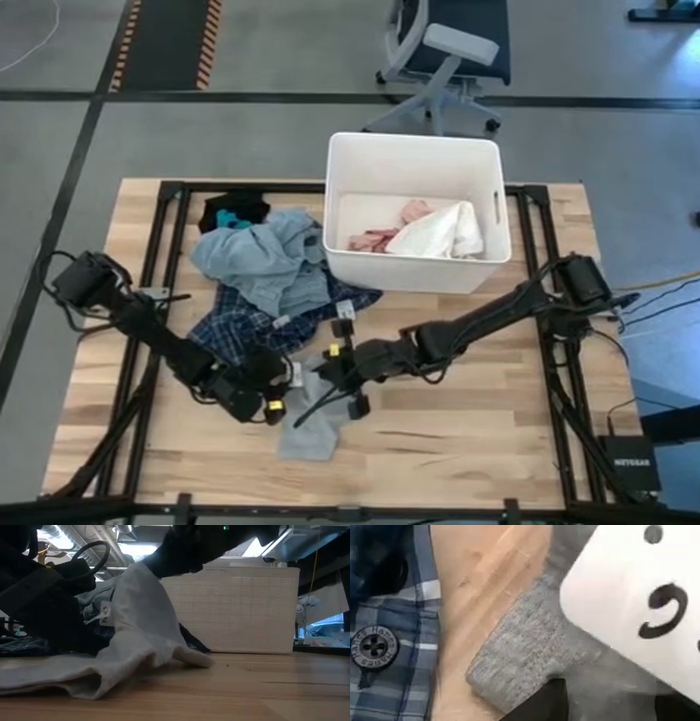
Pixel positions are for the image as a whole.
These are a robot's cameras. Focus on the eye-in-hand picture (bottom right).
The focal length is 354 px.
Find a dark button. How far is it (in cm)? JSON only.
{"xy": [374, 646], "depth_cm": 10.5}
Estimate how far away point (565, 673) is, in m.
0.11
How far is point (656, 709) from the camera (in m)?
0.10
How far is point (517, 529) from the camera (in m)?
0.14
